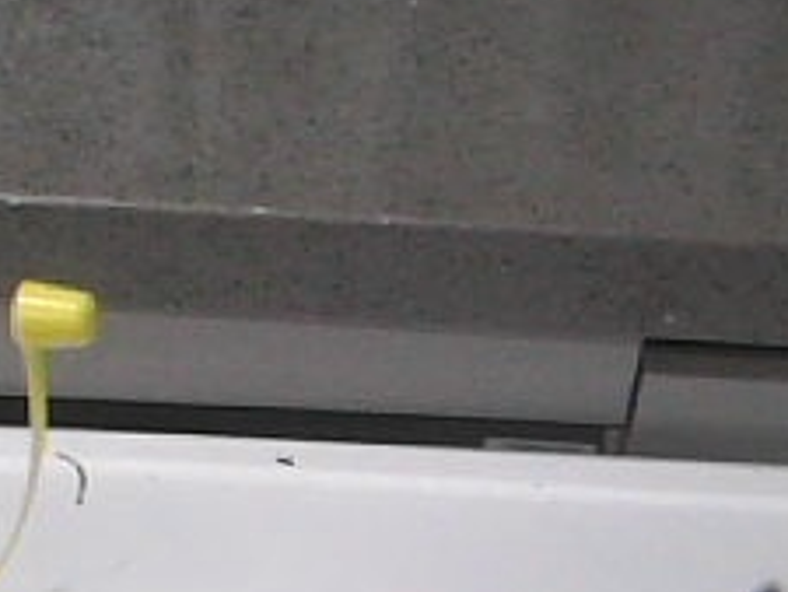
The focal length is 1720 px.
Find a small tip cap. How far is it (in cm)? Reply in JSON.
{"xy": [50, 320], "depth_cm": 26.6}
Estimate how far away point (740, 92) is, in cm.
61.1
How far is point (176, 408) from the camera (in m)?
0.594
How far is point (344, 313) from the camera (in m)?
0.551
